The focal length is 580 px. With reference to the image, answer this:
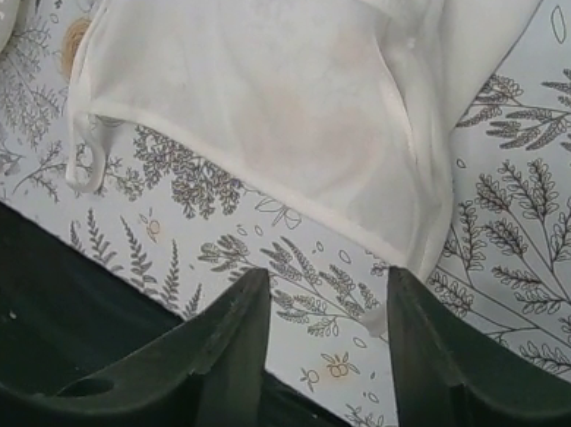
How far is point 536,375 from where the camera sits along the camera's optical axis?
0.254 ft

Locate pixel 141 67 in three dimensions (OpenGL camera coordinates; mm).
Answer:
(-76, 77, -309)

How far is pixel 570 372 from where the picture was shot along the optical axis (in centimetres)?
19.3

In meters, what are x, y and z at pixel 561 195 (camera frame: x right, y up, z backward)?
(0.095, 0.006, -0.191)

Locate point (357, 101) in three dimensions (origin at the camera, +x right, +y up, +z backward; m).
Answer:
(0.030, 0.046, -0.236)

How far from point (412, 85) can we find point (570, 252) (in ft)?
0.27

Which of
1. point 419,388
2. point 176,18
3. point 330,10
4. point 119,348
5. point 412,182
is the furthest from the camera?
point 119,348

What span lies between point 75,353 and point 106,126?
0.14m

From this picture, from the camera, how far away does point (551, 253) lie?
0.637ft

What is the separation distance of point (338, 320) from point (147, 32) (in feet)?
0.59

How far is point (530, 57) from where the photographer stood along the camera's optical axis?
194 millimetres

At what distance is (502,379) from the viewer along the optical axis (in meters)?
0.07

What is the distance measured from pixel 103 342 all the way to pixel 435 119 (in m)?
0.24

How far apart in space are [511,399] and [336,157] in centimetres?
18.5

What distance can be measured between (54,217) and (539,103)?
0.969 ft

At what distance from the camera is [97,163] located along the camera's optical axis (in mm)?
336

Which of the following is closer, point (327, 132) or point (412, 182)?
point (412, 182)

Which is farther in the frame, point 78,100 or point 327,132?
point 78,100

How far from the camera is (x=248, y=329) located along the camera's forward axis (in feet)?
0.36

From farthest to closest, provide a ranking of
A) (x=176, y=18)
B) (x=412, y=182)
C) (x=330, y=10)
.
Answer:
1. (x=176, y=18)
2. (x=330, y=10)
3. (x=412, y=182)

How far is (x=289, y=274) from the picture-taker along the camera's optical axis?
26.3 cm

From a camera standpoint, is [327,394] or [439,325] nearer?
[439,325]

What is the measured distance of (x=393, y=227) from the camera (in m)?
0.23
